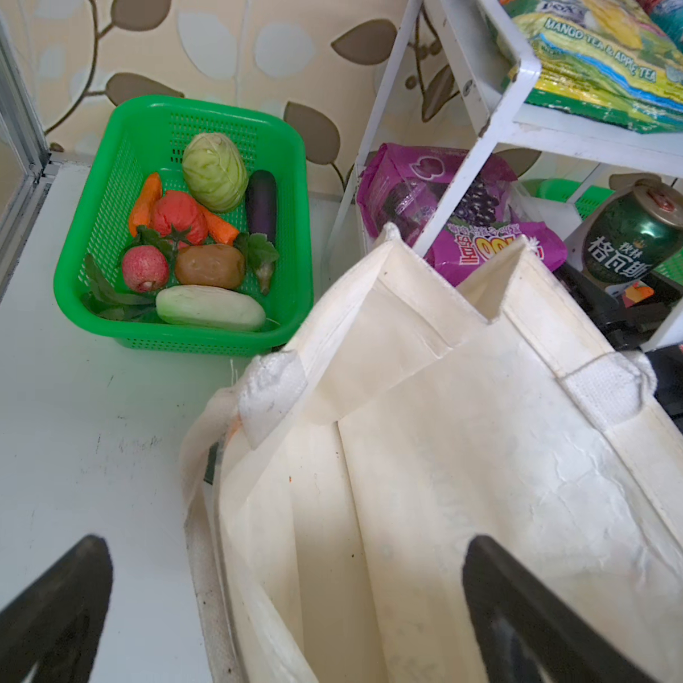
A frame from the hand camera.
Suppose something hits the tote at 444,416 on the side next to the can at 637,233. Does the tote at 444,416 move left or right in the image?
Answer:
left
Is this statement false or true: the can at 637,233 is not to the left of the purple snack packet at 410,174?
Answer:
true
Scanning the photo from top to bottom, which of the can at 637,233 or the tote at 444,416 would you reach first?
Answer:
the can
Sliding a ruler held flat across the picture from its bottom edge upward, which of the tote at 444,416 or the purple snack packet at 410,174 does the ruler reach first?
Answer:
the tote
